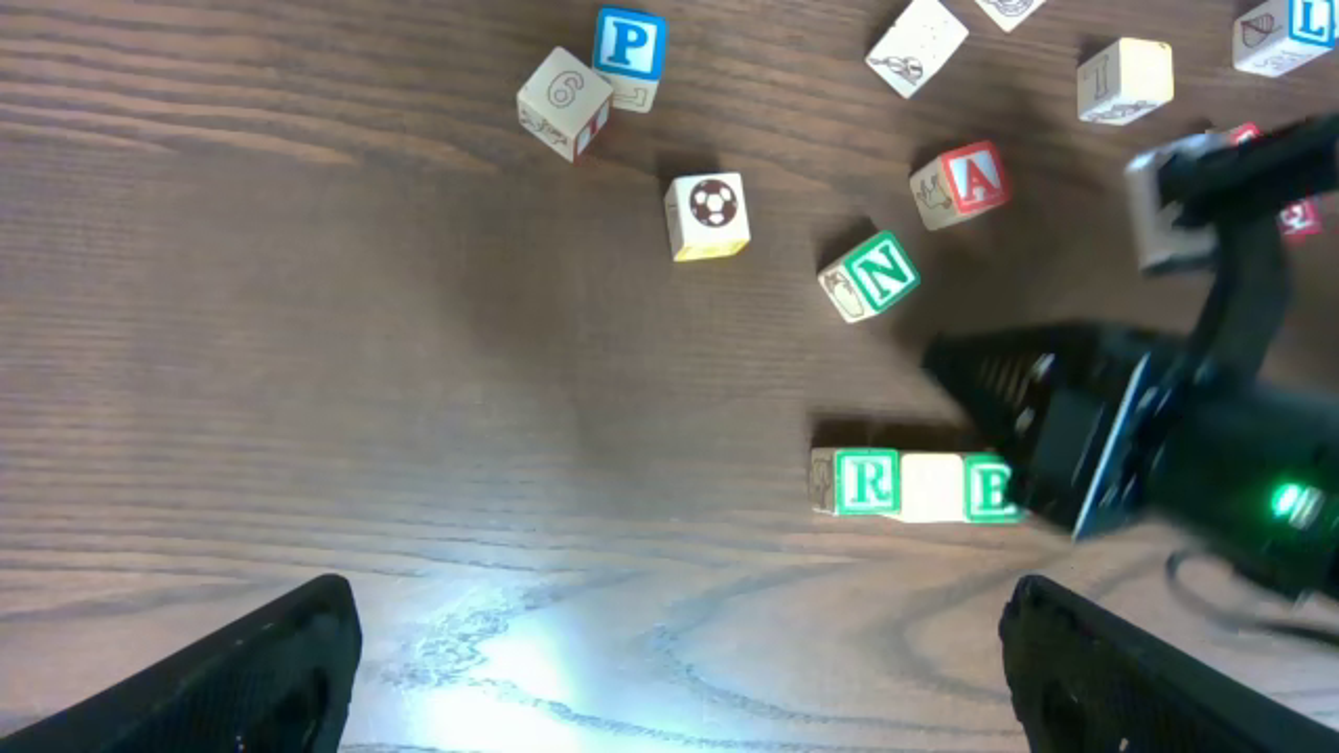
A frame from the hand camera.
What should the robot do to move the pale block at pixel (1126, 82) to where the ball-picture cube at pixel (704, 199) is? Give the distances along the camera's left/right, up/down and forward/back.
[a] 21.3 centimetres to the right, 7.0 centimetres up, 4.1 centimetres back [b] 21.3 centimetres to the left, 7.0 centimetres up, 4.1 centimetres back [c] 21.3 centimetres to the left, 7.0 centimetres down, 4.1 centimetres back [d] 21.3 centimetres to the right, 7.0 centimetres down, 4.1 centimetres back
[c]

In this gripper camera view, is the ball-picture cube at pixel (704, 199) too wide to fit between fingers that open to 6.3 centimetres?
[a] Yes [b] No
[b]

